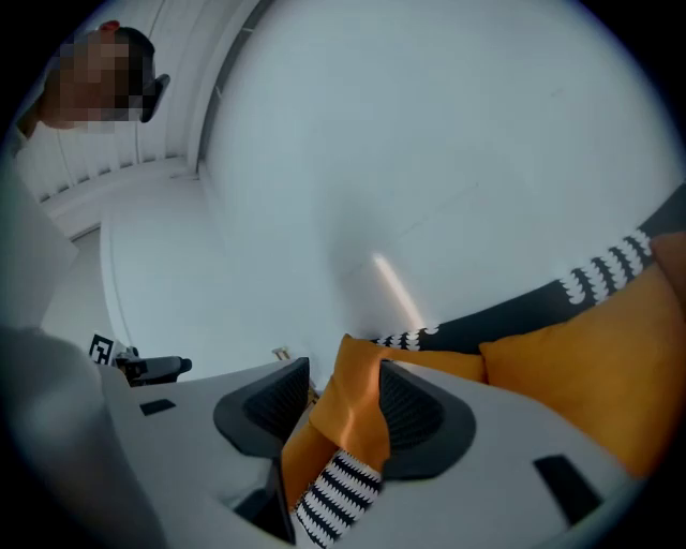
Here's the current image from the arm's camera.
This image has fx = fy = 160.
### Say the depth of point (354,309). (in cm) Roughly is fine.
67 cm.

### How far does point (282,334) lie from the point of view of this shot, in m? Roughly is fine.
That's 1.16 m.

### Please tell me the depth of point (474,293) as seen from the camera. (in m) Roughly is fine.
Maybe 0.37 m.

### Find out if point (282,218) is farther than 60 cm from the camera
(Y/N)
Y

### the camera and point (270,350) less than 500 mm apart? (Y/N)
N

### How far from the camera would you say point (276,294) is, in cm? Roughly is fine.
The depth is 102 cm.

